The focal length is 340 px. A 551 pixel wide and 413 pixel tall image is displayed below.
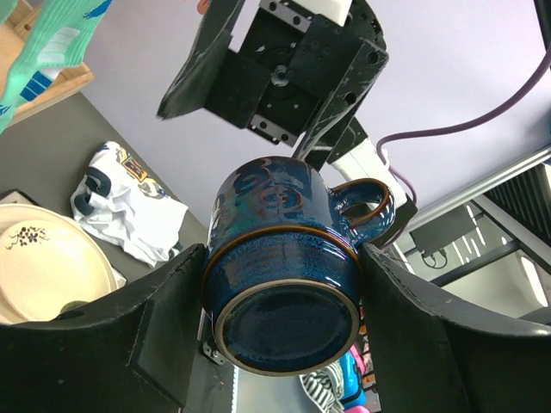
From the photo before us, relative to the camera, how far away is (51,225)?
0.43 metres

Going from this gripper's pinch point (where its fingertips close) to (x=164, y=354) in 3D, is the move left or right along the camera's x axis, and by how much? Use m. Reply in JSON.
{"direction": "left", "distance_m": 0.032}

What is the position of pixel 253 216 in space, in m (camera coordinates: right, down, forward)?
(-0.010, 0.003, 0.122)

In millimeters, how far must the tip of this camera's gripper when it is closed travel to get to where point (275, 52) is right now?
178

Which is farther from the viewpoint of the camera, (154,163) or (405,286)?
(154,163)

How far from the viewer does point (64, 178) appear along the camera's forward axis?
0.56m

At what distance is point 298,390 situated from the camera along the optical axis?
88.4cm

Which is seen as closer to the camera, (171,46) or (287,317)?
(287,317)

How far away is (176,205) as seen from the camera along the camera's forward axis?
29.02 inches

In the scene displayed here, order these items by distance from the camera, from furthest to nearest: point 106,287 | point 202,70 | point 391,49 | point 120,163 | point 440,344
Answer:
point 391,49
point 120,163
point 106,287
point 202,70
point 440,344

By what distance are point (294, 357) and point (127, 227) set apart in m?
0.54

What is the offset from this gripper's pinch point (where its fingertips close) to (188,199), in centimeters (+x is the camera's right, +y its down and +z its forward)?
(-25.3, -4.1, 77.3)

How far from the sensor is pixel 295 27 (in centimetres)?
24.7

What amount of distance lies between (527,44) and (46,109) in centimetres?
99.6

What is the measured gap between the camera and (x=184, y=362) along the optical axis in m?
0.11

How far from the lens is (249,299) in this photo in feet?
0.34

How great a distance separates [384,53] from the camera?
0.23m

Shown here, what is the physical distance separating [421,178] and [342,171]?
530 mm

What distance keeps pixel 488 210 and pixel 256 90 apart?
3.52m

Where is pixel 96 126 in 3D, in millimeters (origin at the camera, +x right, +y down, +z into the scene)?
(-392, -174, 715)

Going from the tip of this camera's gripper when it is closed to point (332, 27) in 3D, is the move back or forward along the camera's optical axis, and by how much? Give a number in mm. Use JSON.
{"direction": "forward", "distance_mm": 89}

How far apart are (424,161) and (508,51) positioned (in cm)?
29.3

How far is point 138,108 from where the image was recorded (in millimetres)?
801

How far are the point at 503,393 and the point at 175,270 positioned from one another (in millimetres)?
88

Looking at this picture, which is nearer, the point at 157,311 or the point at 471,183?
the point at 157,311

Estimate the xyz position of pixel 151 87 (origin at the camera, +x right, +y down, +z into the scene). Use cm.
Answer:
(-30.1, -27.9, 78.0)

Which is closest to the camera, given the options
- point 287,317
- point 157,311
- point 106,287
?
point 157,311
